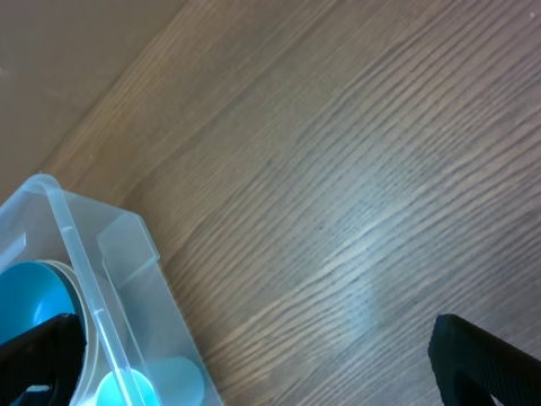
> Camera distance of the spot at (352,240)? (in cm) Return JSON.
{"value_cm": 35.1}
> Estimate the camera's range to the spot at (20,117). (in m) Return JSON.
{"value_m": 0.461}
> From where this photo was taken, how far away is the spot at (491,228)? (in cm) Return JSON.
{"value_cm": 31.0}
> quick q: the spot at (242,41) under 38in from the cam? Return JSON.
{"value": true}
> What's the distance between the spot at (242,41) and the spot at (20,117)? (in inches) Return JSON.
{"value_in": 12.1}
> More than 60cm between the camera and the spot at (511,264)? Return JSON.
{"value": false}
